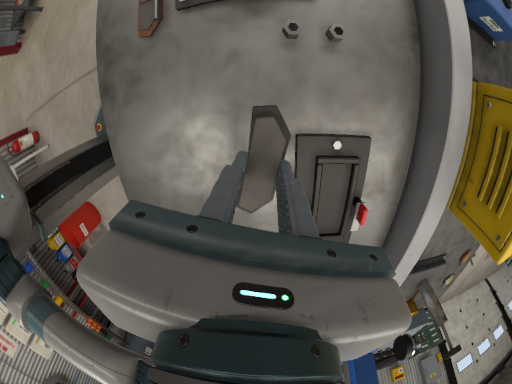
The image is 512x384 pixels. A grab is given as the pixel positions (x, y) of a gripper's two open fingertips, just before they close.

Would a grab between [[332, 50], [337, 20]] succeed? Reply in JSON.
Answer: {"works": true}

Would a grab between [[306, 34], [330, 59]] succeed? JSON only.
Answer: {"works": false, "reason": "misses"}

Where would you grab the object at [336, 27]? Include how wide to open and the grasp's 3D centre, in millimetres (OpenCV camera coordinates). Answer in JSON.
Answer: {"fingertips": [[322, 22], [346, 46]], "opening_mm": 47, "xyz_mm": [107, -214, 185]}

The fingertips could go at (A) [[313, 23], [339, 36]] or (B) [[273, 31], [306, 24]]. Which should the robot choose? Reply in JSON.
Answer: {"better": "B", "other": "misses"}

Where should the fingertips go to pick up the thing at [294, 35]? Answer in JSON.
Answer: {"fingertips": [[275, 25], [307, 37]]}

